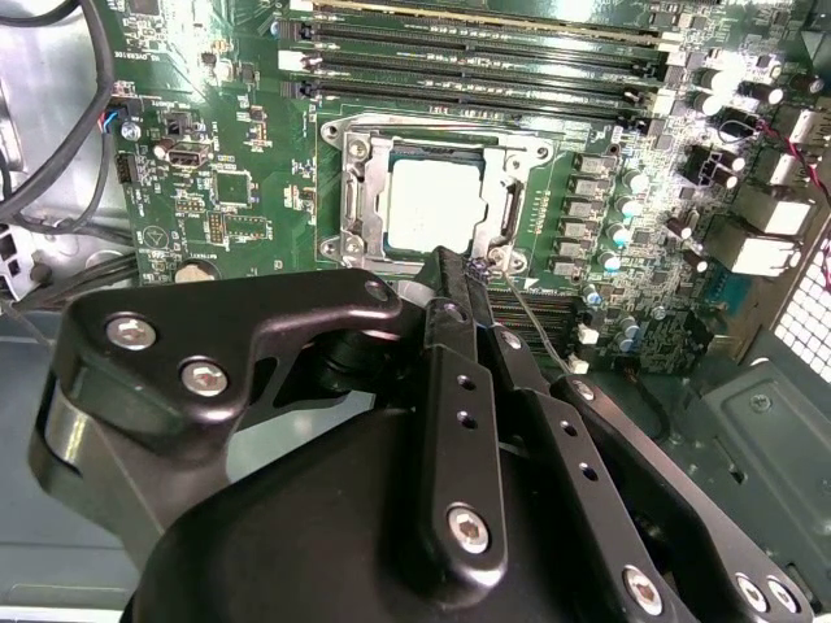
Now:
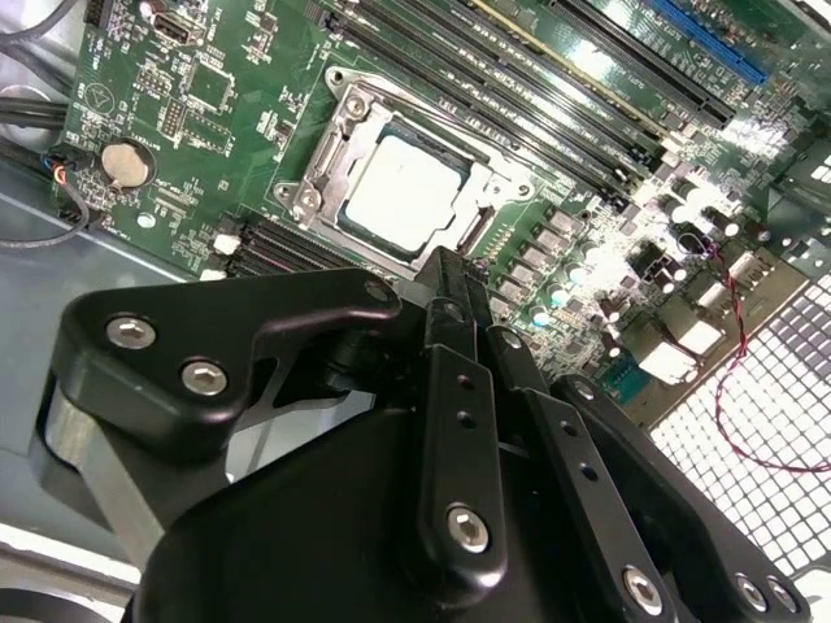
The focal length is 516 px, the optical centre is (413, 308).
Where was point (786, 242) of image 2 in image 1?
out of view
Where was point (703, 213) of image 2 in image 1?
[737, 92]
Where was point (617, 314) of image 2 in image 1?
[688, 229]
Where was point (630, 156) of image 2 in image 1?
[633, 74]
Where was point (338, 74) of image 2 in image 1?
[331, 128]
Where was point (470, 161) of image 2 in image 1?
[480, 149]
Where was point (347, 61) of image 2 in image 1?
[334, 114]
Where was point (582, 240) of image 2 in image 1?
[621, 173]
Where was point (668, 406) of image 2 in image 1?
[782, 299]
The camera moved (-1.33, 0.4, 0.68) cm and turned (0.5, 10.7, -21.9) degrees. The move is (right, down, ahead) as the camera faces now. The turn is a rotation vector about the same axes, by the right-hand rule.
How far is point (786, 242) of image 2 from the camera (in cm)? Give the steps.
Same point in image 1: out of view, so can't triangulate
Depth ~ 22.8 cm
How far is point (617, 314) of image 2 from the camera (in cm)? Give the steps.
Same point in image 1: (688, 229)
Lens distortion: small
With the camera's turn undone = (688, 229) rotated by (-0.5, -10.7, 21.9) degrees = (584, 322)
Disparity in x = 584 - 617 = -33 px
Pixels from centre = 584 - 413 = 171 px
Depth = (focal length * move right - pixels from centre * move ahead) / disparity = (516 * (-1.33) - 171 * 0.68) / (-33) = (-686.28 - 116.28) / (-33) = -802.56 / (-33) = 24.3 cm
